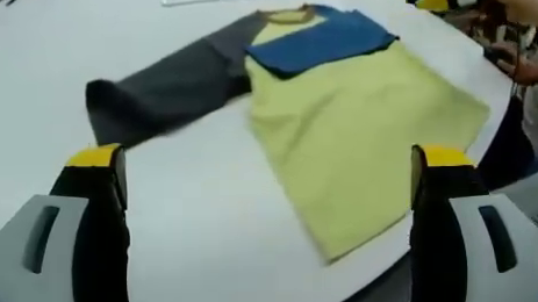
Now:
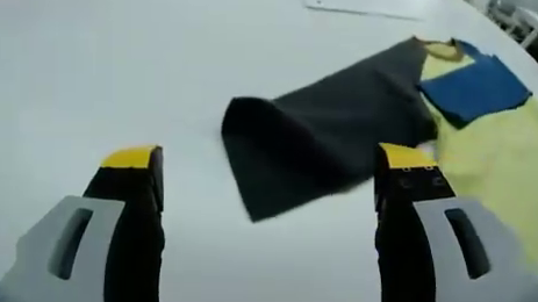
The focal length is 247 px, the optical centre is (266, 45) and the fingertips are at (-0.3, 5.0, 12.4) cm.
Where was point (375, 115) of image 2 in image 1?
[198, 78]
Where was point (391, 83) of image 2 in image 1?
[216, 51]
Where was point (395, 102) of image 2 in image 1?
[218, 66]
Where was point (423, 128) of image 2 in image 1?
[237, 83]
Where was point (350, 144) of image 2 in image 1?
[166, 100]
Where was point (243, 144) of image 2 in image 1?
[104, 115]
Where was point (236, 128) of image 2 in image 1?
[94, 104]
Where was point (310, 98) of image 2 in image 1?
[146, 73]
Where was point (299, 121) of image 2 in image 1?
[130, 91]
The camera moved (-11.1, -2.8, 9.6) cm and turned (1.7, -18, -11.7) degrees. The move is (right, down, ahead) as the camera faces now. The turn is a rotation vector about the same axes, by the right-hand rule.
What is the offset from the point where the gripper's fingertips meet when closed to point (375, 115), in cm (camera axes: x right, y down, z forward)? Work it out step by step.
In image 1: (198, 78)
Lens distortion: too large to triangulate
Depth by eye: about 23.2 cm
Right of the camera: about 11.3 cm
Down from the camera: about 7.3 cm
From the fingertips = (right, down, depth) - fingertips = (11.3, 7.3, 23.2) - (-0.3, 5.0, 12.4) = (11.6, 2.3, 10.8) cm
Between the fingers? no
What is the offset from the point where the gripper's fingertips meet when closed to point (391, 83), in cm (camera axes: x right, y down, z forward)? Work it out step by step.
In image 1: (216, 51)
Lens distortion: too large to triangulate
Depth by eye: about 27.5 cm
Right of the camera: about 15.3 cm
Down from the camera: about 4.6 cm
From the fingertips = (right, down, depth) - fingertips = (15.3, 4.6, 27.5) - (-0.3, 5.0, 12.4) = (15.6, -0.4, 15.1) cm
Between the fingers? no
